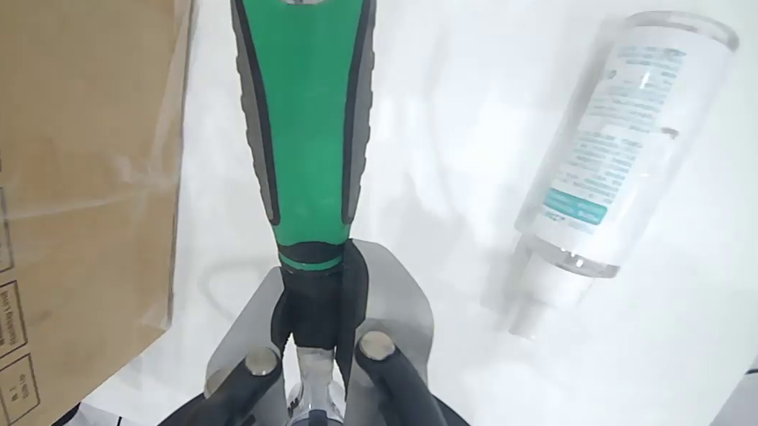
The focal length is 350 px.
- With a depth crop keeping only points closer than some threshold, which of the small bottle near <665, 66> or the green handle could be kept while the other is removed? Answer in JSON.
- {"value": "the green handle"}
- Once the image is turned upside down by a half-turn rotation, is the green handle on the right or left of the small bottle near <665, 66>? Answer in JSON.
- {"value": "right"}
- Gust hitting the cardboard box near <33, 8> on its outward-facing side: would it move left or right in the photo? Answer in JSON.
- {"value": "right"}
- If someone pokes the right side of the small bottle near <665, 66> from the camera's perspective, does it slide closer or farther with respect to the green handle? Answer in JSON.
- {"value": "closer"}
